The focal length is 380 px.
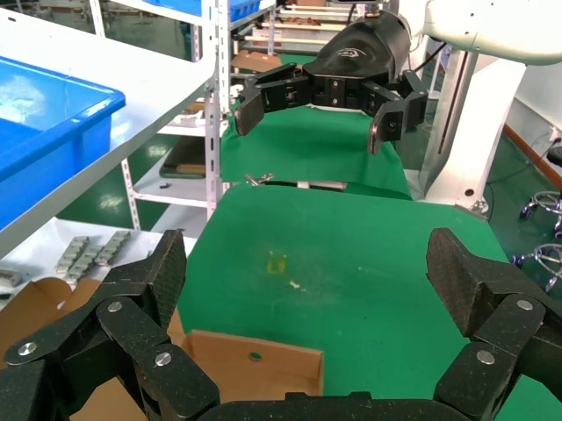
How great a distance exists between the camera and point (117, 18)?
4645 mm

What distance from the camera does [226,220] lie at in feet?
2.573

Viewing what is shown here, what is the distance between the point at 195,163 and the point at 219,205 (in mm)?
1073

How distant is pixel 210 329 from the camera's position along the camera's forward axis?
0.557 metres

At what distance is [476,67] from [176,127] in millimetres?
1246

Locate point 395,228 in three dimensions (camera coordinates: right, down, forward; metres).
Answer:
(0.235, 0.037, 0.786)

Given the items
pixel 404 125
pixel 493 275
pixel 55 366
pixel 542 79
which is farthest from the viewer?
pixel 542 79

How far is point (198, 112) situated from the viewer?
1.530m

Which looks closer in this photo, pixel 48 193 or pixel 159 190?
pixel 48 193

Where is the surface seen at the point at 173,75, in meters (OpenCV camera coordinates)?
(-0.182, -0.227, 0.645)

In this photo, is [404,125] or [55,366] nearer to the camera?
[55,366]

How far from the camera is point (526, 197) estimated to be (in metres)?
2.552

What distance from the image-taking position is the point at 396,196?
1258mm

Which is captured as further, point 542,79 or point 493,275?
point 542,79

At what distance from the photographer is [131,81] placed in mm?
603

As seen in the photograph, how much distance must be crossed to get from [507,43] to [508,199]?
2344mm

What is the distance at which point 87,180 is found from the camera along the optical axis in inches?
14.74

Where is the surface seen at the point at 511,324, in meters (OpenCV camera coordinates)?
(0.059, 0.029, 0.097)

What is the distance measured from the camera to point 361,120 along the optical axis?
4.460 ft

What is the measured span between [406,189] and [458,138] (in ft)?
2.284

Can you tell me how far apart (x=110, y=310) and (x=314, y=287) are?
55.2cm

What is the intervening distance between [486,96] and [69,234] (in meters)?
1.655

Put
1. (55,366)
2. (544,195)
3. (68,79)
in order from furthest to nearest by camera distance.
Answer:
(544,195) → (68,79) → (55,366)
